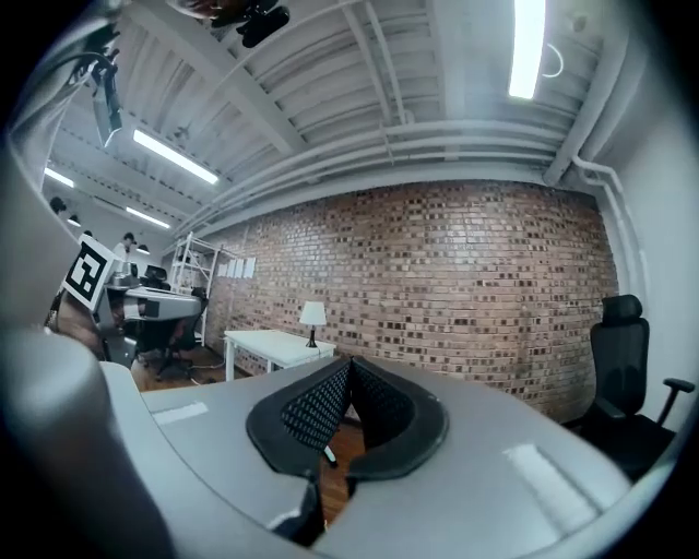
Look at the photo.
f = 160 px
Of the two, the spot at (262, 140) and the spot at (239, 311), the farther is the spot at (239, 311).
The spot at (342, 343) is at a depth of 1.44 m.
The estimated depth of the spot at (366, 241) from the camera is 1.56 m.
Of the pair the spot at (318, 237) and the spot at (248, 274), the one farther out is the spot at (248, 274).
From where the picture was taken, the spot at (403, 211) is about 1.48 m away.
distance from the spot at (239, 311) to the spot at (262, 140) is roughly 2.38 m
